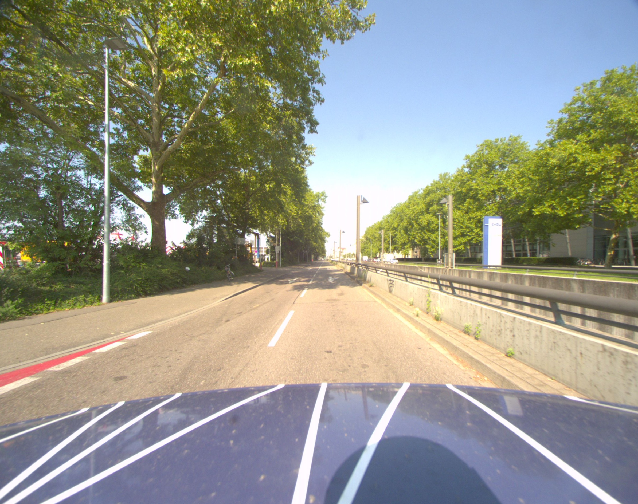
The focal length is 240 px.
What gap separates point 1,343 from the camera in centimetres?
509

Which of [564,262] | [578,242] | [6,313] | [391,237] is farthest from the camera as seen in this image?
[391,237]

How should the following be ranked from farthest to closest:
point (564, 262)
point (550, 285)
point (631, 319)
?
point (564, 262)
point (550, 285)
point (631, 319)

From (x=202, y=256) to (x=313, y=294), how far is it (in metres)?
9.34

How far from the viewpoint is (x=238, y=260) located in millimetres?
21168

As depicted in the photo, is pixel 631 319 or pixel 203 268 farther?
pixel 203 268

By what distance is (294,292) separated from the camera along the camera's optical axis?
40.4 feet

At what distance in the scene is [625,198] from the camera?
1602cm

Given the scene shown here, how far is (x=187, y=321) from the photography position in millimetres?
6973

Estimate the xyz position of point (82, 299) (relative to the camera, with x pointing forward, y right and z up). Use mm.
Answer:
(7845, -7465, -1523)

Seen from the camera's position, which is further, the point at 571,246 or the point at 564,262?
the point at 571,246

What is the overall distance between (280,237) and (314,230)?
935 inches

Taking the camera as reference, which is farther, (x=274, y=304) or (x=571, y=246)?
(x=571, y=246)

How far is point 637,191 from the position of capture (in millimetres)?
15579

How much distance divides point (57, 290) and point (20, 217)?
8.11ft

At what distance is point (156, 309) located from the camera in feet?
26.8

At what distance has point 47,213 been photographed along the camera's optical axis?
27.2 feet

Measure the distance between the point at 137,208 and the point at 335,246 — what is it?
6440 cm

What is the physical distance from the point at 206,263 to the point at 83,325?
33.7 ft

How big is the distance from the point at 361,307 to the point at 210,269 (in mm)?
12100

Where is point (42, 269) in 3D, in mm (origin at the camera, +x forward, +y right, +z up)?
(8070, -8906, -588)

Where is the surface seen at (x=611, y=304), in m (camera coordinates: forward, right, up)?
(8.39, 10.55, -1.89)

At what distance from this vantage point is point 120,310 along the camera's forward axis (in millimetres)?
7893
